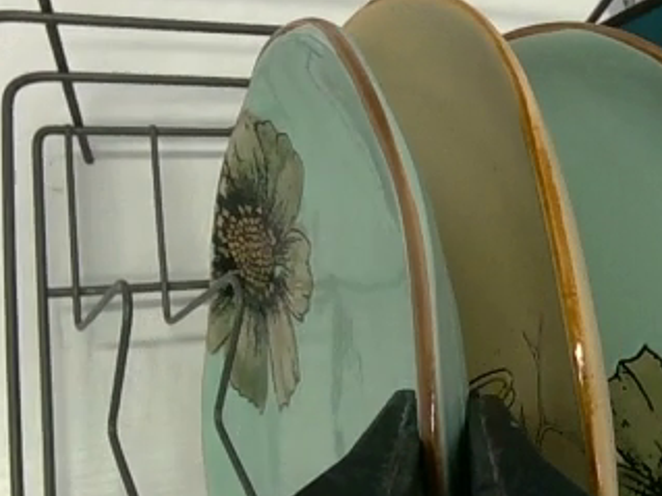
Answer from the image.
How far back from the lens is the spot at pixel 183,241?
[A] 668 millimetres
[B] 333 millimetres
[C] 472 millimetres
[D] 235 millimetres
B
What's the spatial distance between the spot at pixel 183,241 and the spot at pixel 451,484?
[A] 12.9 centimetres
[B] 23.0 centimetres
B
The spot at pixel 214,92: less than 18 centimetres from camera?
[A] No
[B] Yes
A
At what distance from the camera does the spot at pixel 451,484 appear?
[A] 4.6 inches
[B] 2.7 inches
A
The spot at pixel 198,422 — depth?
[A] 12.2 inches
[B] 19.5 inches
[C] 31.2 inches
A
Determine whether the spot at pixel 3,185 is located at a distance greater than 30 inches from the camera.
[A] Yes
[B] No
B
